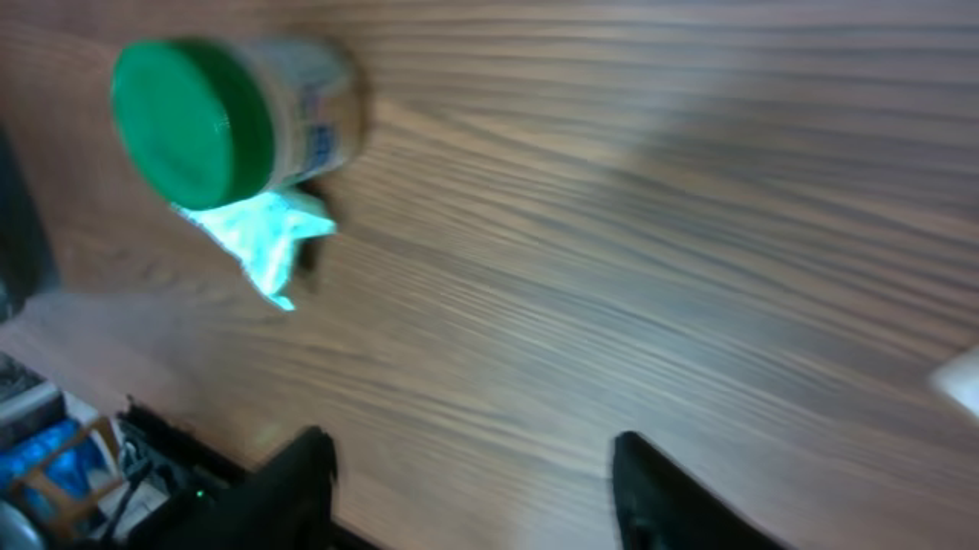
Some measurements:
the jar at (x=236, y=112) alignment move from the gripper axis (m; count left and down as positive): (+0.094, -0.049)
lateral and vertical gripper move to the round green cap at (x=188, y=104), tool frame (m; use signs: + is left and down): (+0.112, -0.052)
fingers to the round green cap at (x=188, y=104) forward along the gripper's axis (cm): 12.1
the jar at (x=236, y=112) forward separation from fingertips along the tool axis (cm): 12.1
